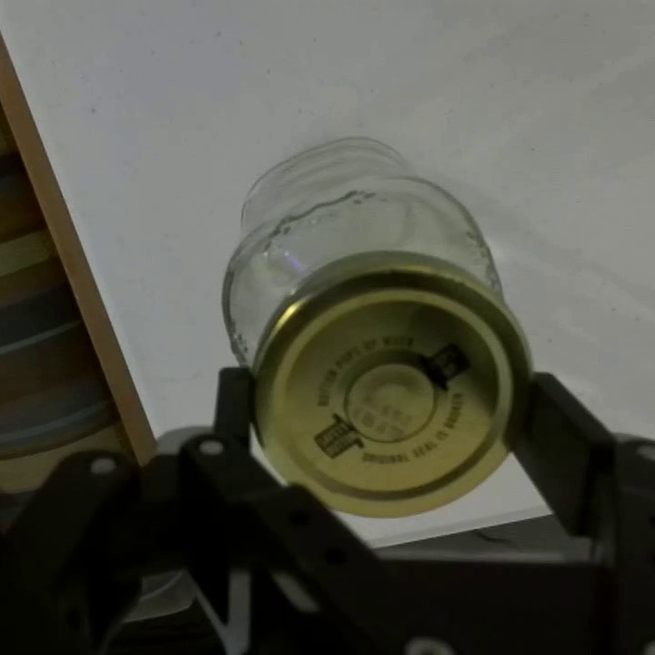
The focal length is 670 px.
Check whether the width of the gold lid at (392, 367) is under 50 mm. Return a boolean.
false
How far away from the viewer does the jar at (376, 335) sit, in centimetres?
Approximately 15.5 cm.
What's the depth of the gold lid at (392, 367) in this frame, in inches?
Looks like 6.1 in.
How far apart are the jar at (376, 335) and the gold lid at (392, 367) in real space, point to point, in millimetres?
I'd say 8 mm.
